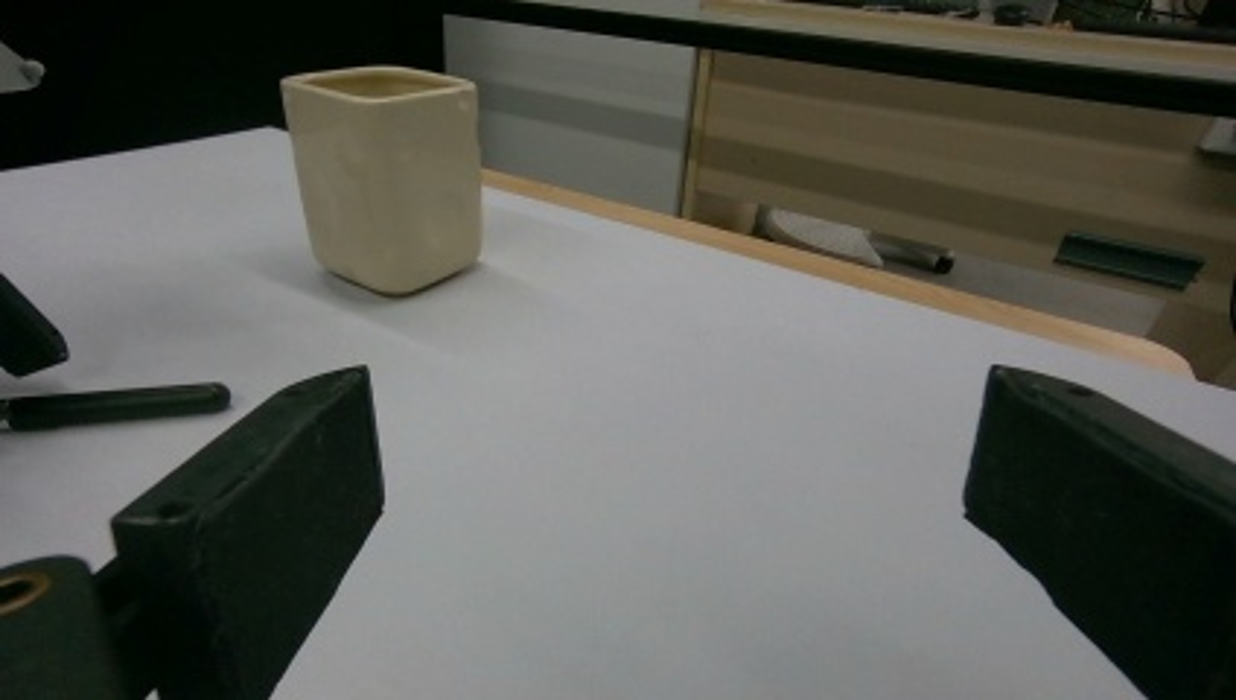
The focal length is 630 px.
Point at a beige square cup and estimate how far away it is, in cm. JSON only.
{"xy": [380, 118], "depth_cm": 29.6}
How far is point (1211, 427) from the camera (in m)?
0.299
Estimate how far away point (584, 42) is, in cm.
152.9
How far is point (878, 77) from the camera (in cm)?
127.0
